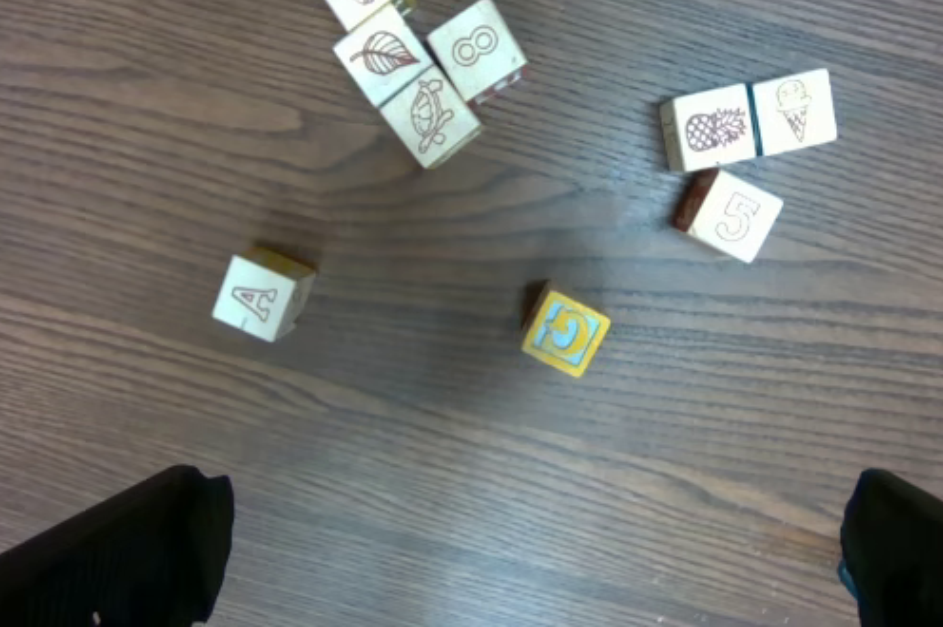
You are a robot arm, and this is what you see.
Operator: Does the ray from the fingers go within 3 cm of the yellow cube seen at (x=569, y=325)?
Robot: no
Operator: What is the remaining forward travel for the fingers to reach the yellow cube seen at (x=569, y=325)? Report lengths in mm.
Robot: 160
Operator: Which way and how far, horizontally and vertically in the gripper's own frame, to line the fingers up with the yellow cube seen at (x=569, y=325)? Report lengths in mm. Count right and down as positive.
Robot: (24, 59)
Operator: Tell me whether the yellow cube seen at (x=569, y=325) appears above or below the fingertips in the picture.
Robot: above
